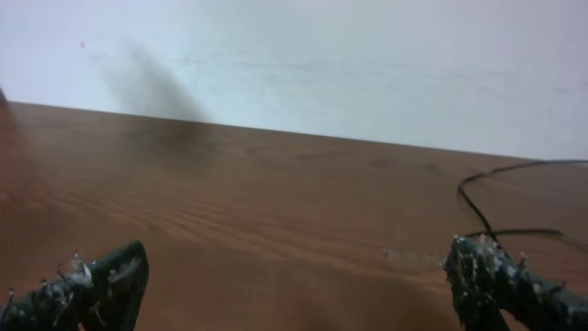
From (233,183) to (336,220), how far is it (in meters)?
0.18

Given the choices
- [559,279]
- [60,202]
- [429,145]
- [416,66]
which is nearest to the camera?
[559,279]

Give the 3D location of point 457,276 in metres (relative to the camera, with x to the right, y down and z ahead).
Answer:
(0.050, 0.034, 0.089)

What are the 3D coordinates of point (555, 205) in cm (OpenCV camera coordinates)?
(39.0, 6.1, 43.6)

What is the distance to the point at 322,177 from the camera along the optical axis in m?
0.51

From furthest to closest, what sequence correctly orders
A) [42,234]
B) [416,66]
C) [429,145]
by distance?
1. [429,145]
2. [416,66]
3. [42,234]

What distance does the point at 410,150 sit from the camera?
58.5cm

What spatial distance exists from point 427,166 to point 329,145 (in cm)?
18.7

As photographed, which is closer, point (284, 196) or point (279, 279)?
point (279, 279)

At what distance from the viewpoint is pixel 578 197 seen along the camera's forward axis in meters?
0.45

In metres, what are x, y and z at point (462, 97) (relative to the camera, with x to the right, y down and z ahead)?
(0.311, -0.120, 0.538)

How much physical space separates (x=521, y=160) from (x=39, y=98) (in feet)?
3.85

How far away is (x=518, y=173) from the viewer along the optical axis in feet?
1.68

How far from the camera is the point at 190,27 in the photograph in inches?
23.88

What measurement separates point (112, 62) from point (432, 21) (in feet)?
2.25

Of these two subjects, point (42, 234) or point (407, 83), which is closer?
point (42, 234)

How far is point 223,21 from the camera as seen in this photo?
1.914 ft

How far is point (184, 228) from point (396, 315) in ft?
0.91

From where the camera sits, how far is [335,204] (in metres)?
0.44

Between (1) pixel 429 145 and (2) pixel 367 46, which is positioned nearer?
(2) pixel 367 46

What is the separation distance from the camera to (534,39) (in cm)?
46.9

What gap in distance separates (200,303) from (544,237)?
0.43m

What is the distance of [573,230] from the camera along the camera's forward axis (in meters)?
0.39
